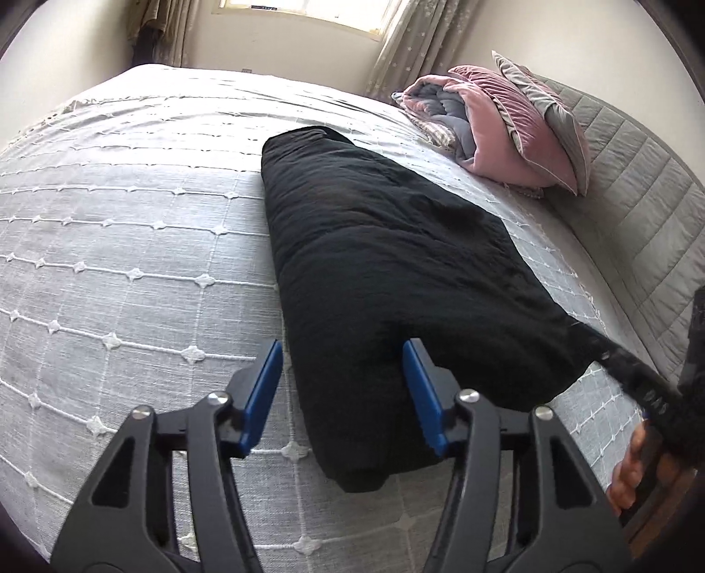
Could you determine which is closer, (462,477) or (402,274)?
(462,477)

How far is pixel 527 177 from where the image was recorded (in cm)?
75.4

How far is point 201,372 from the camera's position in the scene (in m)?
0.163

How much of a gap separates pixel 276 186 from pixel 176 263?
120mm

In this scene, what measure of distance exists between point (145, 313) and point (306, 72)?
232.6cm

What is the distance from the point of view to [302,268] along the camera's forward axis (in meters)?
0.166

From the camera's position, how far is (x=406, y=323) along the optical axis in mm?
131

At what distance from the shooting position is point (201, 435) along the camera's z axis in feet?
0.188

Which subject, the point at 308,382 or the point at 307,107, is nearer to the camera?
the point at 308,382

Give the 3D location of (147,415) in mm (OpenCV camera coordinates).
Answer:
(-60, 41, 60)

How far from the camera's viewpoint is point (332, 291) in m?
0.149

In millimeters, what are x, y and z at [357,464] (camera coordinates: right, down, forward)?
(7, 79, 98)

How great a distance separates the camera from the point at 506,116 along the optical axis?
2.107ft

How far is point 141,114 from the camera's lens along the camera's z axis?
0.408m

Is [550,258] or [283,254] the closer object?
[283,254]

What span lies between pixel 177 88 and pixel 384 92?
1761 mm

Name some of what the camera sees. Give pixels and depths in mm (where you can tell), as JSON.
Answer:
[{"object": "grey quilted bed", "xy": [123, 247], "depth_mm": 202}, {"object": "padded headboard", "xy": [639, 185]}, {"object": "large black garment", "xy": [387, 282], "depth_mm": 153}, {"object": "pillow", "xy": [551, 115]}]

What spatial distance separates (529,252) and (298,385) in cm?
57.0
